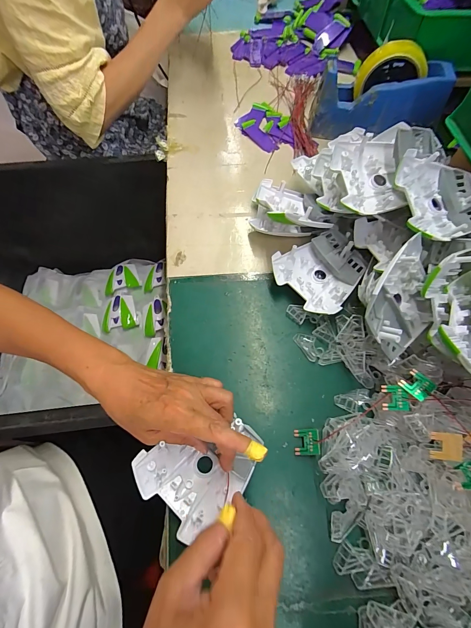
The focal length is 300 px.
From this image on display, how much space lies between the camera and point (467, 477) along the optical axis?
0.867ft

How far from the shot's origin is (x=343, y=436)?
0.981 ft

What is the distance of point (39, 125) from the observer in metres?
0.594

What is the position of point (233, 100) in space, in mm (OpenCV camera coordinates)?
(-4, -412, 572)

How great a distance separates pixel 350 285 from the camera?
0.373m

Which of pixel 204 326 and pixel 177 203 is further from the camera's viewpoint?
pixel 177 203

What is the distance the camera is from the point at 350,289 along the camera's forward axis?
37.2 cm

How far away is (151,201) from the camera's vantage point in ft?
2.192

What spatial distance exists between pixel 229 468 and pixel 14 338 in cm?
24.6

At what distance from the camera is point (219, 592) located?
0.542ft

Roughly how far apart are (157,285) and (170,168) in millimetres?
342

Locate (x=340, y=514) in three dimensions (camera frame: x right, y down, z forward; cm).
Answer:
(9.9, 18.8, 27.8)

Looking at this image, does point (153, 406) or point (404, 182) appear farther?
point (404, 182)

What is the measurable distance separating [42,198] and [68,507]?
0.588 meters

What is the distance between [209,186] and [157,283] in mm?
362

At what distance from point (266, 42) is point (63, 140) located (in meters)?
0.485

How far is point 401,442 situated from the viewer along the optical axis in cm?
29.7

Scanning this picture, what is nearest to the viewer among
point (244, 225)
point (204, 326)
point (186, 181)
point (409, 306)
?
point (409, 306)

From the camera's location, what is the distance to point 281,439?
1.034 feet

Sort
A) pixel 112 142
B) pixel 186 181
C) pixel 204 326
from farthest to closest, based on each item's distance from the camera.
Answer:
1. pixel 112 142
2. pixel 186 181
3. pixel 204 326

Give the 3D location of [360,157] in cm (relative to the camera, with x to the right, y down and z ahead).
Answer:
(15.0, -18.8, 35.5)

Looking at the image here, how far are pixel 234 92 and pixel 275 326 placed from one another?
0.503 meters

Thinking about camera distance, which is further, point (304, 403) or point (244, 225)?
point (244, 225)
